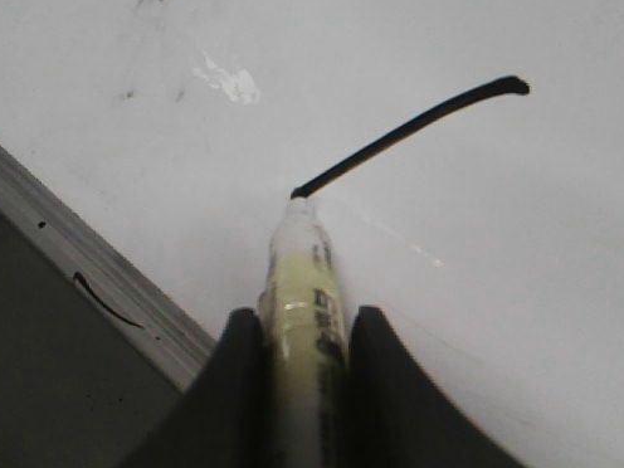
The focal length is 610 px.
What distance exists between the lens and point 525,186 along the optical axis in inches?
5.87

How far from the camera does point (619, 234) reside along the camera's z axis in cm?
14.1

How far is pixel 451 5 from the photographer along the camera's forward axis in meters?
0.153

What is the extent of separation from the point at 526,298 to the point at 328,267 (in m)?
0.048

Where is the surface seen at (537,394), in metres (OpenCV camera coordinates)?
(0.054, 0.038, 0.152)

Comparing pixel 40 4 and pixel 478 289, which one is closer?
pixel 478 289

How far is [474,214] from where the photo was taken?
0.155 metres

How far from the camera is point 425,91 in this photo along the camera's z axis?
6.20 inches

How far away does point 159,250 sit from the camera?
0.196 meters

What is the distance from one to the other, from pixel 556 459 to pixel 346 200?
0.265ft

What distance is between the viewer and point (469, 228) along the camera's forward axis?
15.5cm

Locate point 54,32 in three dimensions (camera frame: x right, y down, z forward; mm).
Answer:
(-89, -70, 210)

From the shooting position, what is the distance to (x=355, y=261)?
6.65 inches

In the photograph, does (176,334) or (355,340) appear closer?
(355,340)

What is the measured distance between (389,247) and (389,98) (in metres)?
0.039

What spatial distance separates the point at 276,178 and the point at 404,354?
0.091 m

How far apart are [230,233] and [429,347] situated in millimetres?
66

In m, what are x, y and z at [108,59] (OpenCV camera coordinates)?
(-0.067, -0.057, 0.201)

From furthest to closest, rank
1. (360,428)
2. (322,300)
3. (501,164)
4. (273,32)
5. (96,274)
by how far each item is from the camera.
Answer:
(96,274), (273,32), (501,164), (322,300), (360,428)

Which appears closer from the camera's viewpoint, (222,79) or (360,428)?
(360,428)

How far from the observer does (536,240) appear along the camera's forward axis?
5.87 inches

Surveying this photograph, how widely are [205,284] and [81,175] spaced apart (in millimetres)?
61

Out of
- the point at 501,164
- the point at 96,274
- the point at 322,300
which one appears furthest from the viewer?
the point at 96,274
